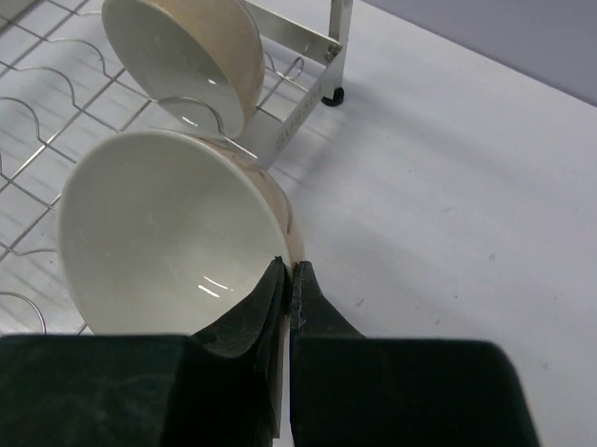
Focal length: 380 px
Looking at this photo, what's the depth of the surface at (300, 317)?
a. 30.7 centimeters
b. 4.8 centimeters
c. 16.6 centimeters
d. 9.0 centimeters
d
From the camera, how far is the surface at (220, 260)?
a. 19.8 centimeters
b. 38.0 centimeters
a
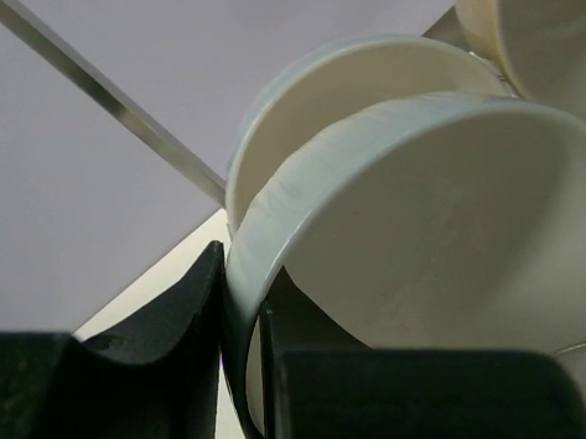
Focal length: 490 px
Looking at this photo, what's the depth of the surface at (540, 144)?
a. 21.1 centimeters
b. 29.6 centimeters
c. 15.1 centimeters
c
From the camera, how far is the surface at (146, 151)?
a. 43.4 centimeters
b. 84.0 centimeters
a
